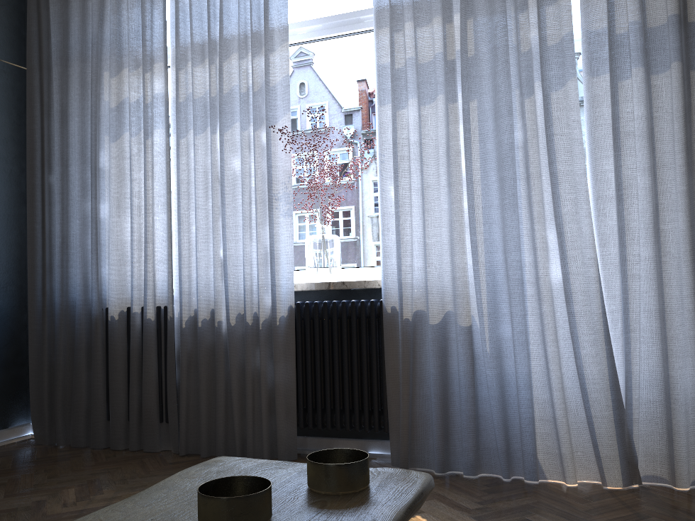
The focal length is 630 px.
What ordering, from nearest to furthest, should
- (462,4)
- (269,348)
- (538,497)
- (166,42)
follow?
(538,497)
(462,4)
(269,348)
(166,42)

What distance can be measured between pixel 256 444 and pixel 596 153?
1987mm

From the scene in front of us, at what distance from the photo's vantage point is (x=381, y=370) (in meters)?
2.90

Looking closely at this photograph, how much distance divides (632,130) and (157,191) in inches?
89.4

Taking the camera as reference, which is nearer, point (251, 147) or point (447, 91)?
point (447, 91)

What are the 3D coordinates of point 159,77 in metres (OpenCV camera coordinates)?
(-0.99, -0.96, 3.32)

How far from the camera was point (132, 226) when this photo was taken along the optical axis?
3.29m

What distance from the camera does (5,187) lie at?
3.62m

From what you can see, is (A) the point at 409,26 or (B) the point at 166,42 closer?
(A) the point at 409,26

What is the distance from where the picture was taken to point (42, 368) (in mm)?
3434

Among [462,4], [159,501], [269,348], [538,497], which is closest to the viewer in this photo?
[159,501]

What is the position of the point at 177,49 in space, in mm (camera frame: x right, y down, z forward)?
(-858, -1063, 3186)

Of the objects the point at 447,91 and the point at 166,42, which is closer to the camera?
the point at 447,91

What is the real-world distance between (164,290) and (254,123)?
0.98 m

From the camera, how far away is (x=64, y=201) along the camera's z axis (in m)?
3.46

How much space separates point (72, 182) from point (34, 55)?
771 millimetres

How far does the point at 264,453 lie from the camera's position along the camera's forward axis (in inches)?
115

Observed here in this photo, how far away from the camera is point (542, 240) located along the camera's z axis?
2522 millimetres

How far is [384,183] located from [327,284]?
58 cm

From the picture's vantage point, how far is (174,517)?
0.62 meters

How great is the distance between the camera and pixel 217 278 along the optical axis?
3.05 m

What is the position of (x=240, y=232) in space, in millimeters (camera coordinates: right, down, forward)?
(-526, -139, 3077)

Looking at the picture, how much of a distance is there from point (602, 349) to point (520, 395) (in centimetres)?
37
